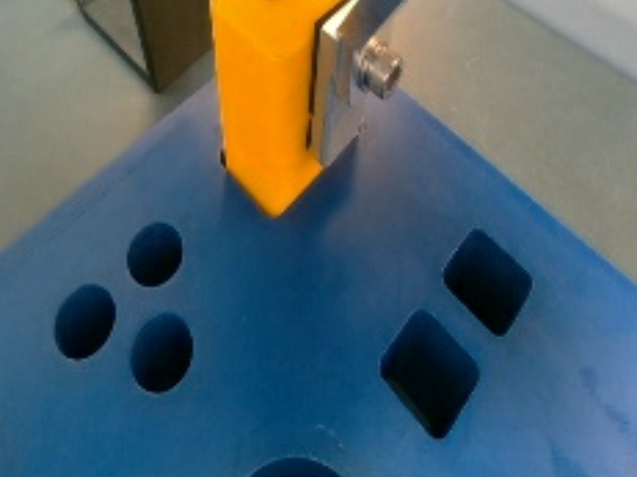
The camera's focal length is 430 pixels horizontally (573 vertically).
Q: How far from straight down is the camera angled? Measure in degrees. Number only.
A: 31
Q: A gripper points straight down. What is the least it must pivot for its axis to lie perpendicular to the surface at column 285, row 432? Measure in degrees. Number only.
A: 2
